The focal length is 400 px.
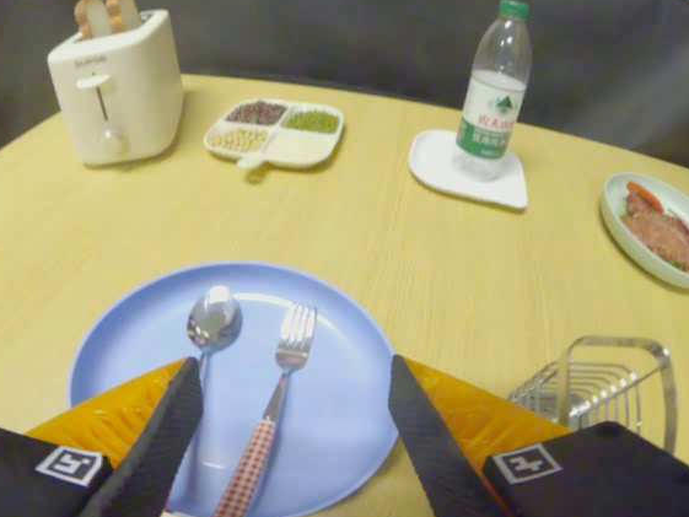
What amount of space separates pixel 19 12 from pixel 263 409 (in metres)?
0.998

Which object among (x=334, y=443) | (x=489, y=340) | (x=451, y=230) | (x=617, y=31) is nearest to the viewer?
(x=334, y=443)

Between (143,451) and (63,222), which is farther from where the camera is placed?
(63,222)

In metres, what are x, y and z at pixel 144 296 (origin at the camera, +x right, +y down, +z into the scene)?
(-0.145, 0.036, 0.269)

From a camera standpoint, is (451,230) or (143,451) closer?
(143,451)

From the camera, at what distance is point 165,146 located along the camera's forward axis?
44.6cm

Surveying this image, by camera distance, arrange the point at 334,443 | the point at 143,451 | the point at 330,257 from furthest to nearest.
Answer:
the point at 330,257 > the point at 334,443 > the point at 143,451

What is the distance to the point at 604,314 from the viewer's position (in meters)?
0.317

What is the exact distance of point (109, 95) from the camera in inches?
13.88

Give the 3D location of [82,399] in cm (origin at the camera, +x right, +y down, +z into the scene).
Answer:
(-16.0, 11.0, 20.1)

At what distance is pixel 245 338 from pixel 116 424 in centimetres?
18.7

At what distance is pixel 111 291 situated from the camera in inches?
12.01

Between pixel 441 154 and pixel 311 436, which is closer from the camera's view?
pixel 311 436

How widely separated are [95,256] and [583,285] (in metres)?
0.469

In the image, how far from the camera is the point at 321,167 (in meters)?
0.451

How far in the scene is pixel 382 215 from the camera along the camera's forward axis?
39.9cm

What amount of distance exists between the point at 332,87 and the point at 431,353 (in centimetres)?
60.0

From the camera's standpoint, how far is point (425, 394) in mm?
124

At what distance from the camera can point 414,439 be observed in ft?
0.396

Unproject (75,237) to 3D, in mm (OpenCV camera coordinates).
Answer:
(-272, -16, 344)

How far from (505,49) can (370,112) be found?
262 millimetres

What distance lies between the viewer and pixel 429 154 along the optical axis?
1.595ft

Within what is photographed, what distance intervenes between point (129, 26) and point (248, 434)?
20.50 inches
